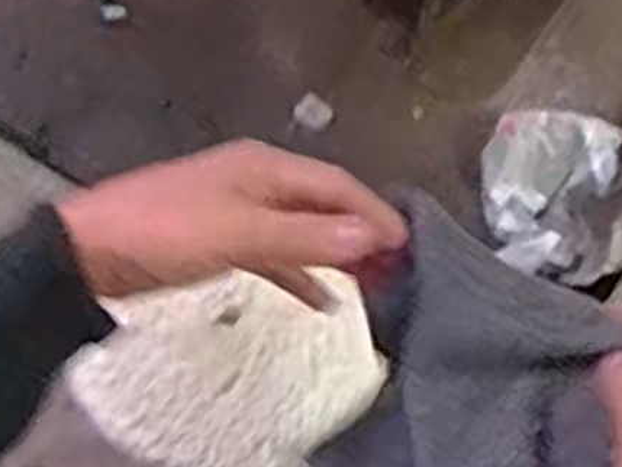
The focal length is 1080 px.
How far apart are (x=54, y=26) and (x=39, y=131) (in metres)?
0.118

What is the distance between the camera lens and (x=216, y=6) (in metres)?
1.265

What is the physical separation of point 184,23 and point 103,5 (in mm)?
95

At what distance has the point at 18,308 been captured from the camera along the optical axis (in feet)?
1.527

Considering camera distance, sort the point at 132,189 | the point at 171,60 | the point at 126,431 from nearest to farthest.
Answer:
the point at 132,189 → the point at 126,431 → the point at 171,60

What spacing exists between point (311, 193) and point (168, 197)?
6.2 centimetres

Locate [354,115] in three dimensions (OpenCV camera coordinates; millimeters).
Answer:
(48, -130, 1201)

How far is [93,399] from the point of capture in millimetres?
749

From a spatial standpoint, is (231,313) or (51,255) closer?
(51,255)

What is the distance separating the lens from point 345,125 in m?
1.205

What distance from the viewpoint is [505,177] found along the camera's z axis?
1.124m

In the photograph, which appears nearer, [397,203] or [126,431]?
[397,203]

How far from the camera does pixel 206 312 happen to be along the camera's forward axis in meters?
0.766

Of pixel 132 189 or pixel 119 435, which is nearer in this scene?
pixel 132 189

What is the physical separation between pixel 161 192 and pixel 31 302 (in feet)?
0.251

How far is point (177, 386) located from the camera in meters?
0.751

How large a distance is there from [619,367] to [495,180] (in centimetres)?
67.9

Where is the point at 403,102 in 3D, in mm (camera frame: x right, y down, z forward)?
(102, -144, 1200)

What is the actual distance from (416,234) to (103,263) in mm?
143

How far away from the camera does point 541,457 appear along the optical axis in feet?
1.495

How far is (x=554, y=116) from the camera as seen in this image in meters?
1.134

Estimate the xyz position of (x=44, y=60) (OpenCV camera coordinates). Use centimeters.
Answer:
(-27.5, -17.8, 111.3)

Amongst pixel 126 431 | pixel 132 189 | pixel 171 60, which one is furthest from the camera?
pixel 171 60
